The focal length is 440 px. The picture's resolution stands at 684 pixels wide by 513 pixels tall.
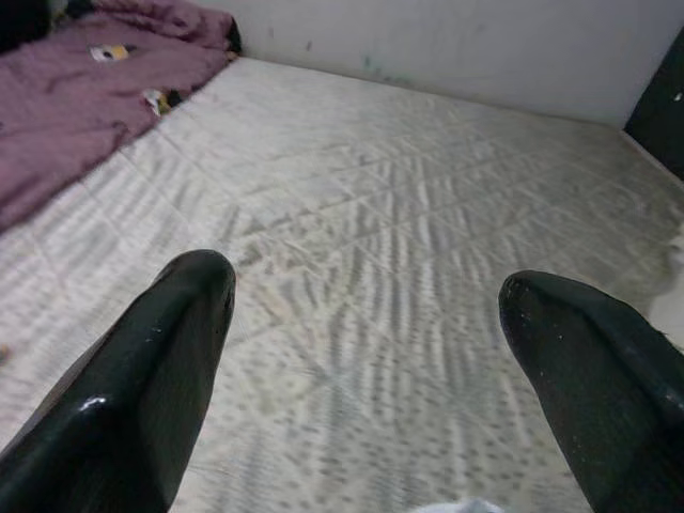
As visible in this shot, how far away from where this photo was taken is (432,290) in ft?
2.05

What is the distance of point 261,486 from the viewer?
386 millimetres

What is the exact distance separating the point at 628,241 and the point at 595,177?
0.26m

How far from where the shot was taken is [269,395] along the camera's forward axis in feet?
1.50

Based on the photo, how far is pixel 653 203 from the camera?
98.3 cm

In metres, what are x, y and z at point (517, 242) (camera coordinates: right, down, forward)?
(0.302, -0.028, 0.762)

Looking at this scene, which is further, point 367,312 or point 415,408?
point 367,312

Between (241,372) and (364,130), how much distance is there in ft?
2.34

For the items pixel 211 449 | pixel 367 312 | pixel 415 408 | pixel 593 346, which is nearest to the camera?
pixel 593 346

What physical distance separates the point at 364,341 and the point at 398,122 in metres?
0.73

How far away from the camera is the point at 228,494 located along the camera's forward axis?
0.38m

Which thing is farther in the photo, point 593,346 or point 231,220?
point 231,220

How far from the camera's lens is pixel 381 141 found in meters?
0.99

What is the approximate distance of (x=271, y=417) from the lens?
438 mm

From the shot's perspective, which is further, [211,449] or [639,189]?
[639,189]

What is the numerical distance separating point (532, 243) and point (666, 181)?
0.60 metres

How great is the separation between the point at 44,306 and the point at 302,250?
0.33 meters

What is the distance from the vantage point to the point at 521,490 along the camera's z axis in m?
0.42

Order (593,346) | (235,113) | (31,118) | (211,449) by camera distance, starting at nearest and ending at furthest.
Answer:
(593,346) < (211,449) < (31,118) < (235,113)

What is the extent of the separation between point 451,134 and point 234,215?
647mm

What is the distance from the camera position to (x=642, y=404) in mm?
60

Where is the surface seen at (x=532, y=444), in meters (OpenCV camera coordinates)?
(0.198, 0.196, 0.459)

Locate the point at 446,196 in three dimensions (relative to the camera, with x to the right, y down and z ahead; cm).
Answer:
(19.6, -12.0, 84.6)
